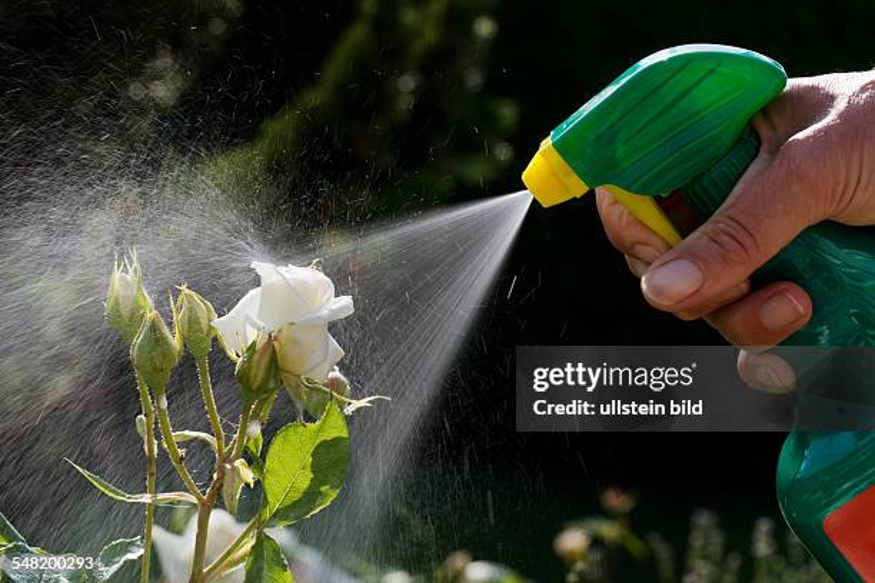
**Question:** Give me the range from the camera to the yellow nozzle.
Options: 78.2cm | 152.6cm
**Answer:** 78.2cm

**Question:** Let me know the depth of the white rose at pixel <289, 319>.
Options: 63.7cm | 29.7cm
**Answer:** 63.7cm

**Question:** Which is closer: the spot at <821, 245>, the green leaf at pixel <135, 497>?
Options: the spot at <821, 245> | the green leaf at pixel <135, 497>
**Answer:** the green leaf at pixel <135, 497>

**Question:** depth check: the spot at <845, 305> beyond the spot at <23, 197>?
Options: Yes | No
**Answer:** No

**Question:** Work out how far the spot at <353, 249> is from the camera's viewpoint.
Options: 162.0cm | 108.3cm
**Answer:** 108.3cm

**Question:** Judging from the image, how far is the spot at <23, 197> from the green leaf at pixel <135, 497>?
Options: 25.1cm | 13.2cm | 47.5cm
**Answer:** 47.5cm

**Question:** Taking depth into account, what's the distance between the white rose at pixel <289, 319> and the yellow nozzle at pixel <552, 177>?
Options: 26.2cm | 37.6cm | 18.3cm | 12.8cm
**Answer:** 18.3cm

